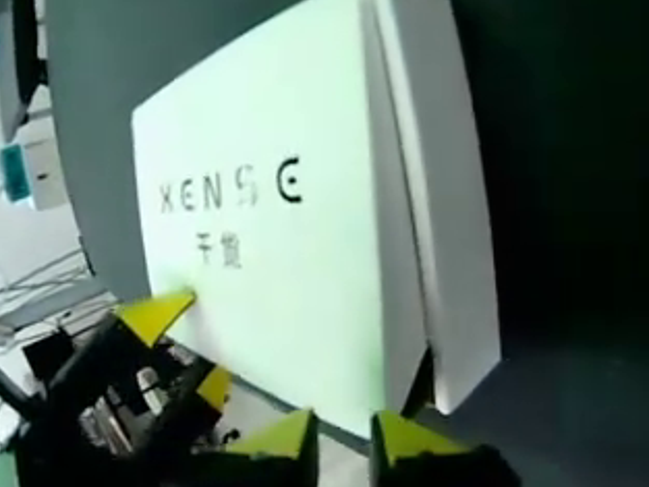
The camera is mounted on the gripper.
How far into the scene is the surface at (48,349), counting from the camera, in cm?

163.0 cm

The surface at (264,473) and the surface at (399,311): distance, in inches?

2.6 in

